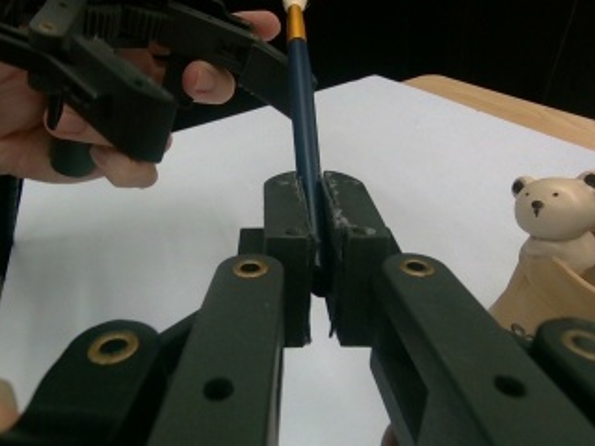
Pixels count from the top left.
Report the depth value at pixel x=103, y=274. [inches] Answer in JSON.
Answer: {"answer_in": 12.0}
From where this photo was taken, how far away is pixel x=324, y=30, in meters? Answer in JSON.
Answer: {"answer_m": 1.200}
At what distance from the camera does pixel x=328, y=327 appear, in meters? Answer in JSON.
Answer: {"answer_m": 0.239}
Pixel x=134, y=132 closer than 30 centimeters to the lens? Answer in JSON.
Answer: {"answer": true}
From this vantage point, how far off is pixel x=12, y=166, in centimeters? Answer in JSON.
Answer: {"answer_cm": 22.1}
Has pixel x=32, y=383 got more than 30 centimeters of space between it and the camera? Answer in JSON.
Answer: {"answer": false}
